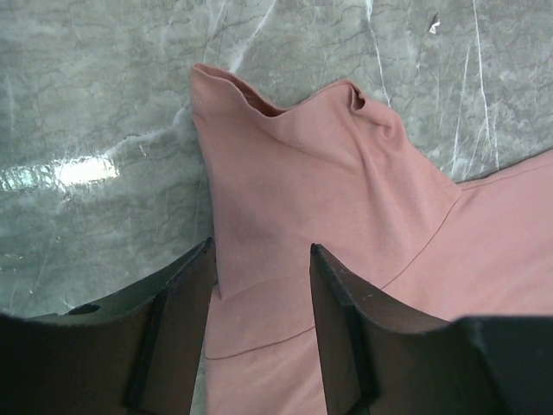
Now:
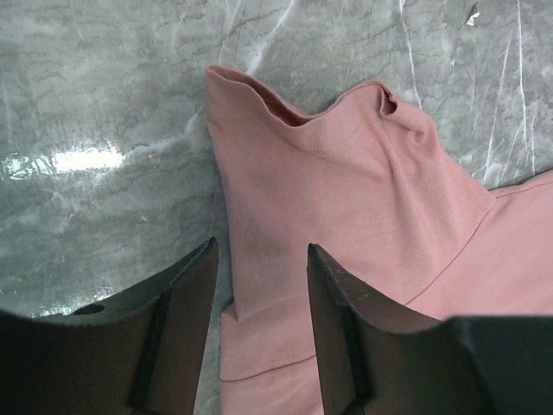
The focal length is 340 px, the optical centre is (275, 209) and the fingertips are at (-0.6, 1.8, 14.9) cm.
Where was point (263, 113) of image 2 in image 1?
[244, 108]
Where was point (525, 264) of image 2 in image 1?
[494, 253]
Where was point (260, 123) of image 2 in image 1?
[241, 117]
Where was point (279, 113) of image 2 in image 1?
[259, 108]
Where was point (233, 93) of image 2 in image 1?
[216, 89]
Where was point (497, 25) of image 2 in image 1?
[457, 33]
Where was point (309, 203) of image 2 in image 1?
[287, 191]
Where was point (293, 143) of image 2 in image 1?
[272, 135]
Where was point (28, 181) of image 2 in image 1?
[28, 167]
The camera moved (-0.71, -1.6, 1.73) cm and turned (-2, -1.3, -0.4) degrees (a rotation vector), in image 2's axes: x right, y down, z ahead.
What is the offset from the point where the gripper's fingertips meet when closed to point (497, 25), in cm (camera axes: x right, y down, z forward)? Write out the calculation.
In image 1: (457, 33)
Lens distortion: small
Corrected for the turn = (457, 33) rotated by (2, 1.3, 0.4) degrees = (472, 17)
Parallax in x = 472 - 497 = -25 px
Pixels from centre = 472 - 275 = 197 px
Depth = (focal length × move right - pixels from centre × move ahead) / parallax = (340 × (-0.71) - 197 × 1.73) / (-25) = (-241.4 - 340.81) / (-25) = -582.21 / (-25) = 23.3 cm
Right of the camera ≈ 15.5 cm
Down from the camera ≈ -12.8 cm
Offset = (right, down, depth) - fingertips = (15.5, -12.8, 23.3) - (-0.6, 1.8, 14.9) = (16.1, -14.6, 8.4) cm
Between the fingers? no
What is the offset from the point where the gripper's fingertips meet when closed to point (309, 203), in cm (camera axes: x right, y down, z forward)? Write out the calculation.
In image 1: (287, 191)
Lens distortion: small
Corrected for the turn = (287, 191) rotated by (2, 1.3, 0.4) degrees = (295, 179)
Parallax in y = 179 - 203 = -24 px
Pixels from centre = 179 - 209 = -30 px
Depth = (focal length × move down - pixels from centre × move ahead) / parallax = (340 × (-1.6) - (-30) × 1.73) / (-24) = (-544 - (-51.9)) / (-24) = -492.1 / (-24) = 20.5 cm
Right of the camera = (x - centre x) × depth / focal length = (309 - 275) × 20.5 / 340 = 2.0 cm
Down from the camera = (y - centre y) × depth / focal length = (203 - 209) × 20.5 / 340 = -0.4 cm
Offset = (right, down, depth) - fingertips = (2.0, -0.4, 20.5) - (-0.6, 1.8, 14.9) = (2.6, -2.2, 5.6) cm
Between the fingers? no
